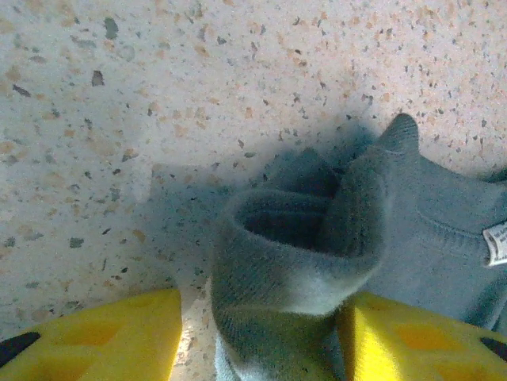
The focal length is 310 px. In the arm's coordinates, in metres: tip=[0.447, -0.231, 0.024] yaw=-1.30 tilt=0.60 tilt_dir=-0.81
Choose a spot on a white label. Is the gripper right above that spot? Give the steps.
White label: pixel (495, 234)
Spot straight below the gripper: (257, 303)
Offset right in the image ≈ 0.114 m
Offset up in the image ≈ 0.006 m
Image right, in the arm's axes = (cos(yaw), sin(yaw)) = (cos(-1.30), sin(-1.30)) = (0.267, -0.964)
Image up, in the arm's axes = (-sin(yaw), cos(yaw)) = (0.964, 0.267)
Move = offset right · image right + offset up · image up = 0.114 · (0.267, -0.964) + 0.006 · (0.964, 0.267) = (0.036, -0.108) m
Target = tip + move = (0.447, -0.231) + (0.036, -0.108) = (0.483, -0.339) m
Distance to move = √(0.036² + (-0.108)²) = 0.114 m
Lined up (within 0.02 m)? 0.114 ≥ 0.02, so no
